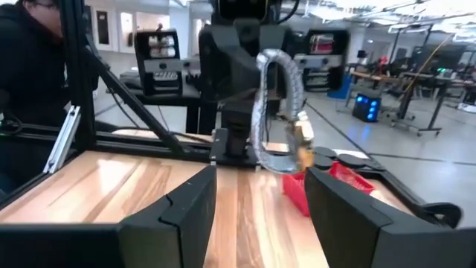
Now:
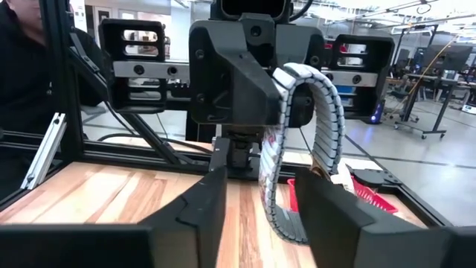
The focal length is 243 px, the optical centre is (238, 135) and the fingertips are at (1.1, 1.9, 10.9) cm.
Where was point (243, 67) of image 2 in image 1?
[237, 57]
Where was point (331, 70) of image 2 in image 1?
[304, 56]
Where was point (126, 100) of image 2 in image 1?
[152, 90]
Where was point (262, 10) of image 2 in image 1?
[251, 15]
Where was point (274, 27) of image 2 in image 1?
[259, 28]
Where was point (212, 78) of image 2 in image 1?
[216, 68]
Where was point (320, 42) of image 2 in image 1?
[293, 36]
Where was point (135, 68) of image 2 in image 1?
[160, 64]
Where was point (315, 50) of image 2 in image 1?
[289, 42]
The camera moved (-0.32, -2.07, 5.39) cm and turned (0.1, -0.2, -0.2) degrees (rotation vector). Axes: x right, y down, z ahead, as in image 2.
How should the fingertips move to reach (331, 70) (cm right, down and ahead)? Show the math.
In image 1: (304, 56)
Lens distortion: small
With the camera's turn undone = (304, 56) rotated by (-0.1, 0.2, 0.2) degrees = (305, 57)
Shift in x = 305 − 331 = -26 px
Pixels from centre = 305 − 238 = 67 px
Depth = (focal length × move right − pixels from centre × move ahead) / shift = (243 × (-0.32) − 67 × 5.39) / (-26) = (-77.76 − 361.13) / (-26) = -438.89 / (-26) = 16.9 cm
Right of the camera = (x − centre x) × depth / focal length = (331 − 238) × 16.9 / 243 = 6.5 cm
Down from the camera = (y − centre y) × depth / focal length = (70 − 135) × 16.9 / 243 = -4.5 cm
Offset = (right, down, depth) − fingertips = (6.5, -4.5, 16.9) − (1.1, 1.9, 10.9) = (5.4, -6.4, 6.0) cm
Between the fingers? no
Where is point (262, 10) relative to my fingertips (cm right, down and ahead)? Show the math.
In image 1: (251, 15)
Lens distortion: small, but the parallax is too slight for a reliable depth
Depth ≈ 16.7 cm
Right of the camera = (x − centre x) × depth / focal length = (262 − 238) × 16.7 / 243 = 1.6 cm
Down from the camera = (y − centre y) × depth / focal length = (10 − 135) × 16.7 / 243 = -8.6 cm
Offset = (right, down, depth) − fingertips = (1.6, -8.6, 16.7) − (1.1, 1.9, 10.9) = (0.5, -10.5, 5.8) cm
Between the fingers? no
